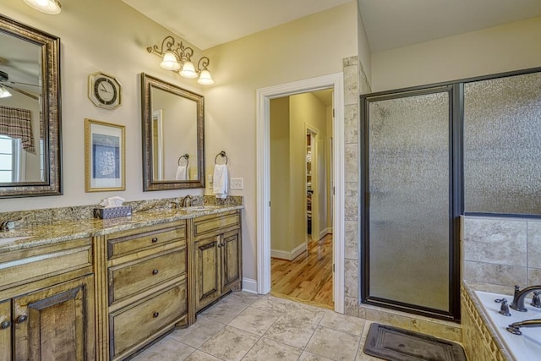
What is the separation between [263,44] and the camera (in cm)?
266

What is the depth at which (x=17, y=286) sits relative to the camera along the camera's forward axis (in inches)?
46.8

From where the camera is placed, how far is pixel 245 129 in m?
2.74

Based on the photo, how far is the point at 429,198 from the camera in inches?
80.2

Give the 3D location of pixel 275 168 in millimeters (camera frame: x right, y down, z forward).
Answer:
(72, -184, 3945)

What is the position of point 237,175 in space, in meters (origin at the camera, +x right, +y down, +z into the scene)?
(-0.37, -0.06, 2.80)

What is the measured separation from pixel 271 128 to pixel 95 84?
7.98ft

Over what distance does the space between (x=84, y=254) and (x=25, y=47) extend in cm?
140

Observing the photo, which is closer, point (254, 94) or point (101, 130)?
point (101, 130)

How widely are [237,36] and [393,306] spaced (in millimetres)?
3049

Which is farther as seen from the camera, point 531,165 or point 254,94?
point 254,94

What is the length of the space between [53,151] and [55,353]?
4.05 feet

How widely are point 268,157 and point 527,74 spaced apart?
2087 mm

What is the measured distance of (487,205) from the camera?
1.85m

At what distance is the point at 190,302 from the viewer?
2.09 meters

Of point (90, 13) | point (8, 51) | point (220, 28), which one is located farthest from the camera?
point (220, 28)

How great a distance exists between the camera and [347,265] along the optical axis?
2234 mm

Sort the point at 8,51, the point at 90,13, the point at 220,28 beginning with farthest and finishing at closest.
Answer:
1. the point at 220,28
2. the point at 90,13
3. the point at 8,51

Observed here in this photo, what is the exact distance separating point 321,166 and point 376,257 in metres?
3.16

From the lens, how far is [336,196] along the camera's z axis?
89.9 inches

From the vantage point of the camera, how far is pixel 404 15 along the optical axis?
2451 mm

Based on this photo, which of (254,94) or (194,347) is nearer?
(194,347)

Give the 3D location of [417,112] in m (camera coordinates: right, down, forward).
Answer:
(1.21, -0.56, 2.09)
